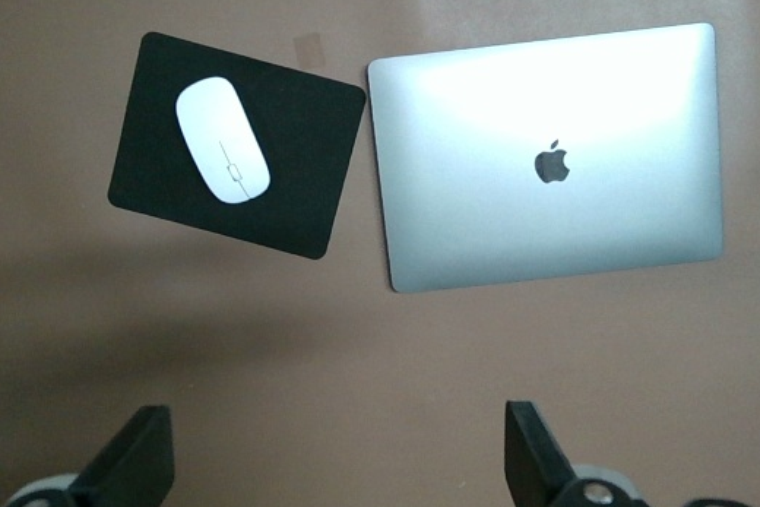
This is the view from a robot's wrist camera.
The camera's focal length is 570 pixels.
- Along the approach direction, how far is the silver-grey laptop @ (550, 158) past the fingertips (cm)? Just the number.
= 34.8
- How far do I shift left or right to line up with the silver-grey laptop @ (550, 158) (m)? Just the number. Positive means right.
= 0.164
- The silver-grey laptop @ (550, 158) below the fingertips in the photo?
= no
